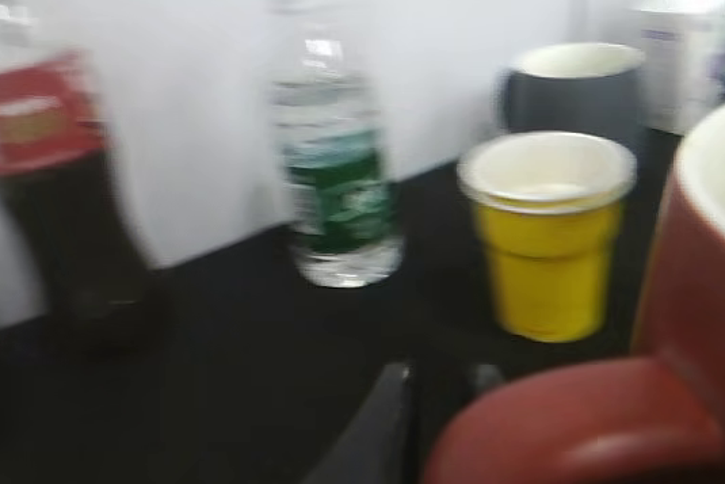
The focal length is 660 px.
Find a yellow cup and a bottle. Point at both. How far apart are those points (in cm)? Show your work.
Yellow cup: at (540, 216), depth ≈ 28.3 cm
Bottle: at (323, 101), depth ≈ 34.2 cm
Difference in the image plane ≈ 11.8 cm
Depth difference = 34.2 - 28.3 = 5.9 cm
Total distance = sqrt(difference in the image plane^2 + depth difference^2) = sqrt(11.8^2 + 5.9^2) = 13.2 cm
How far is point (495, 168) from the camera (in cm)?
32.8
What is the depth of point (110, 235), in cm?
33.2
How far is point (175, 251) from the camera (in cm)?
43.5
